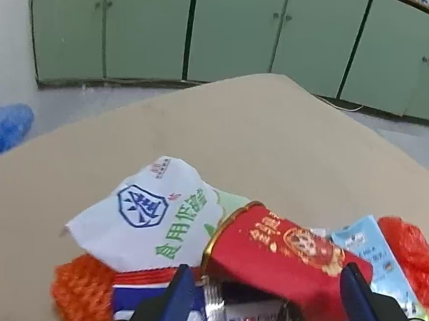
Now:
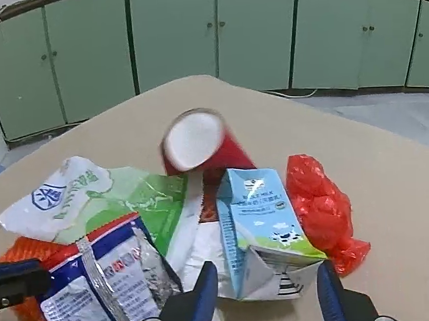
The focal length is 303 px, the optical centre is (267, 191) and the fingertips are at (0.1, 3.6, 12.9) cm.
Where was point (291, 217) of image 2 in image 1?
[404, 284]
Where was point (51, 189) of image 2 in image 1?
[143, 195]
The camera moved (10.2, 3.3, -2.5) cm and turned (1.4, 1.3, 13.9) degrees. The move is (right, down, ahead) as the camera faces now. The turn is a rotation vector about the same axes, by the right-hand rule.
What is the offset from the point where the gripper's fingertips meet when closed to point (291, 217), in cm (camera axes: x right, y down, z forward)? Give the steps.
In image 1: (404, 284)
Lens distortion: too large to triangulate
Estimated depth: about 21.5 cm
Right of the camera = (x - centre x) * depth / focal length = (291 - 267) * 21.5 / 303 = 1.7 cm
Down from the camera = (y - centre y) * depth / focal length = (217 - 191) * 21.5 / 303 = 1.8 cm
From the fingertips = (right, down, depth) - fingertips = (1.7, 1.8, 21.5) - (0.1, 3.6, 12.9) = (1.6, -1.8, 8.6) cm
Between the fingers? no
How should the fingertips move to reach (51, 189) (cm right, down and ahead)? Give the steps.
In image 1: (143, 195)
Lens distortion: too large to triangulate
Estimated depth: about 20.6 cm
Right of the camera: about -18.0 cm
Down from the camera: about -0.1 cm
From the fingertips = (right, down, depth) - fingertips = (-18.0, -0.1, 20.6) - (0.1, 3.6, 12.9) = (-18.1, -3.7, 7.7) cm
Between the fingers? no
